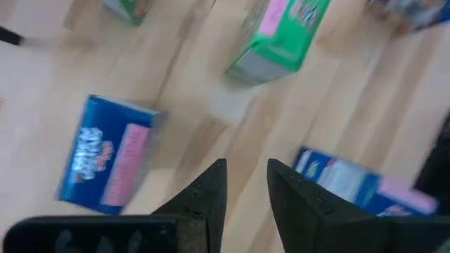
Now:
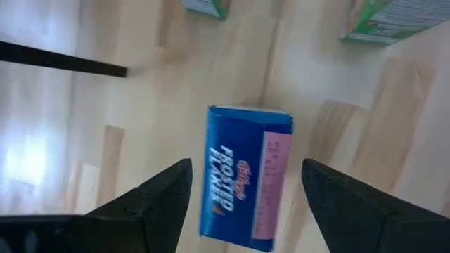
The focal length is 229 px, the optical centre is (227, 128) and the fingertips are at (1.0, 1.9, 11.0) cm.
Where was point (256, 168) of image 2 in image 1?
[116, 148]
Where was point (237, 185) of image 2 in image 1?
[99, 160]
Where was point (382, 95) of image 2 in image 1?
[246, 120]
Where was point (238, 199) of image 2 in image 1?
[97, 170]
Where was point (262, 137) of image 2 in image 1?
[126, 126]
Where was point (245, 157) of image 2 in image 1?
[110, 139]
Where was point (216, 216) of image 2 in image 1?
[76, 184]
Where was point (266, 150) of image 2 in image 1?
[128, 136]
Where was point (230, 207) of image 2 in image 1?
[90, 177]
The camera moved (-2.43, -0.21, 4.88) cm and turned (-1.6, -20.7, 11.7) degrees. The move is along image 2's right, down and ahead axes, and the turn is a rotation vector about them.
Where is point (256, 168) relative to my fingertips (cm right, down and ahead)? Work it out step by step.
Match in image 1: (116, 148)
Lens distortion: small
Without the rotation = (116, 148) rotated by (1.6, 20.7, -11.7) degrees = (211, 152)
Disparity in x = 211 - 256 = -45 px
Pixels from centre = 211 - 227 = -16 px
Depth = (focal length * move right - pixels from centre * move ahead) / disparity = (229 * (-2.43) - (-16) * 4.88) / (-45) = (-556.47 - (-78.08)) / (-45) = -478.39 / (-45) = 10.6 cm
Right of the camera = (x - centre x) * depth / focal length = (256 - 227) * 10.6 / 229 = 1.3 cm
Down from the camera = (y - centre y) * depth / focal length = (168 - 128) * 10.6 / 229 = 1.9 cm
From the fingertips = (right, down, depth) - fingertips = (1.3, 1.9, 10.6) - (1.0, 1.9, 11.0) = (0.3, 0.0, -0.4) cm
Between the fingers? yes
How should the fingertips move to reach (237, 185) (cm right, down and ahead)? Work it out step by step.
Match in image 1: (99, 160)
Lens distortion: small
Without the rotation = (99, 160) rotated by (1.6, 20.7, -11.7) degrees = (200, 165)
Disparity in x = 200 - 237 = -37 px
Pixels from centre = 200 - 227 = -27 px
Depth = (focal length * move right - pixels from centre * move ahead) / disparity = (229 * (-2.43) - (-27) * 4.88) / (-37) = (-556.47 - (-131.76)) / (-37) = -424.71 / (-37) = 11.5 cm
Right of the camera = (x - centre x) * depth / focal length = (237 - 227) * 11.5 / 229 = 0.5 cm
Down from the camera = (y - centre y) * depth / focal length = (185 - 128) * 11.5 / 229 = 2.9 cm
From the fingertips = (right, down, depth) - fingertips = (0.5, 2.9, 11.5) - (1.0, 1.9, 11.0) = (-0.5, 1.0, 0.5) cm
Between the fingers? maybe
